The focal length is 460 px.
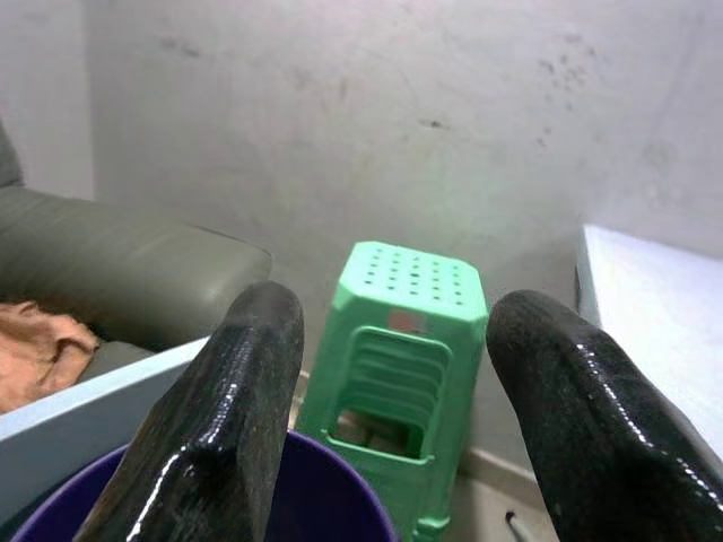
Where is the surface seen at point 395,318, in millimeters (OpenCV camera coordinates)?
(46, 84, 791)

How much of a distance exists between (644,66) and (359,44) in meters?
0.56

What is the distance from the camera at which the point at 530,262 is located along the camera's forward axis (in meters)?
1.01

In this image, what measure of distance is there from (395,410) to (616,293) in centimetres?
44.2

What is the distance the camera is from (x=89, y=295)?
81.9 cm

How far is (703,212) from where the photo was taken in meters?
0.88

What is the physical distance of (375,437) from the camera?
0.91 m

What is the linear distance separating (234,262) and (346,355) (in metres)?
0.27

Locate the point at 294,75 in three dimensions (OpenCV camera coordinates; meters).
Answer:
(-0.177, -0.462, 1.082)

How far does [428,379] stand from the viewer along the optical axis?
825 mm

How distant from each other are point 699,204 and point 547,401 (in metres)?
1.01

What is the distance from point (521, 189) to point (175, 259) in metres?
0.71

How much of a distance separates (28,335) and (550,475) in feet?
2.94

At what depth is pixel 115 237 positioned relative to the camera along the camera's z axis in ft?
2.85

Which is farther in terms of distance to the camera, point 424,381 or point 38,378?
point 424,381

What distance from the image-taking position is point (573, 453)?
68 millimetres

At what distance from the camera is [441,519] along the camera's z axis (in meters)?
0.88

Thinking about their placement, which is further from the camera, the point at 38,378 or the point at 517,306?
the point at 38,378

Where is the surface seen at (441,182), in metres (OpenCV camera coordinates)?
(0.161, -0.197, 1.029)

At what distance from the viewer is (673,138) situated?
0.86 m

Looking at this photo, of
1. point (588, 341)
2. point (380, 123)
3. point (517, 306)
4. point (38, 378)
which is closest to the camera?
point (588, 341)

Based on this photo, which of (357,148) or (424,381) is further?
(357,148)

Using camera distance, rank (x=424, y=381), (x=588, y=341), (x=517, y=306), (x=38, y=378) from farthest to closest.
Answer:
(x=424, y=381) > (x=38, y=378) > (x=517, y=306) > (x=588, y=341)
